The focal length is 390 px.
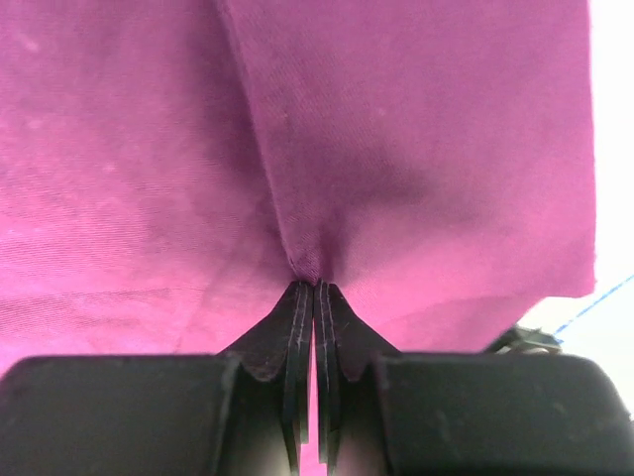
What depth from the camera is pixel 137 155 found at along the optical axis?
100 mm

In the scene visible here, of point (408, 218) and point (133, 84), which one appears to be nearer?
point (133, 84)

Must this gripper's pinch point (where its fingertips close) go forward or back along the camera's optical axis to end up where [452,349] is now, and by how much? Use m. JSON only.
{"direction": "forward", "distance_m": 0.078}

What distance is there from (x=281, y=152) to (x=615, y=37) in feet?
0.360

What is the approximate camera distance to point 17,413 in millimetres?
30

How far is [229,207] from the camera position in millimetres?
119

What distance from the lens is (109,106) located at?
0.091 m

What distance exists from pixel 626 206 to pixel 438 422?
0.710ft

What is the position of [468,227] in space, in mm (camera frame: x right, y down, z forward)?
(61, -4, 154)

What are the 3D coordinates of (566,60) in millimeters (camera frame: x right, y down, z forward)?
(77, -54, 119)

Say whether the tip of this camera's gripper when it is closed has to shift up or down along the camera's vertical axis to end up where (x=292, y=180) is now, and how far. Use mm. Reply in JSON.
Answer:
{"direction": "up", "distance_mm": 36}

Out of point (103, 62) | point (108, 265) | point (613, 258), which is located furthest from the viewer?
point (613, 258)

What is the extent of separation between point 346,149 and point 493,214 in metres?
0.073

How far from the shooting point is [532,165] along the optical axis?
144 millimetres

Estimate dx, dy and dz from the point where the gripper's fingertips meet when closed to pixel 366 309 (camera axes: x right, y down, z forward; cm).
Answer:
(2.5, 1.3, 1.9)

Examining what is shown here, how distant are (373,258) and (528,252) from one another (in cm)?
8.0

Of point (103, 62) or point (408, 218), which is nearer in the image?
point (103, 62)

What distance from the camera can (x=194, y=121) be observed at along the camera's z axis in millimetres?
99

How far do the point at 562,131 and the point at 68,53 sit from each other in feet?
0.494

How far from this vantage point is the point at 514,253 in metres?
0.174

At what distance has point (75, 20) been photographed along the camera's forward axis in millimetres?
79

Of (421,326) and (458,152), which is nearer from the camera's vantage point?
(458,152)

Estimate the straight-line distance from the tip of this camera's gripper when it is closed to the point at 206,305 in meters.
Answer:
0.038

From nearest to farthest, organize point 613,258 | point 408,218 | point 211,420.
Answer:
point 211,420 < point 408,218 < point 613,258

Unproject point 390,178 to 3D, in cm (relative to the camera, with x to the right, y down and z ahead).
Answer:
(2.5, -1.9, 12.9)

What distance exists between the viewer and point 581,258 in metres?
0.190

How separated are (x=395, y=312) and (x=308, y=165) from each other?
0.092m
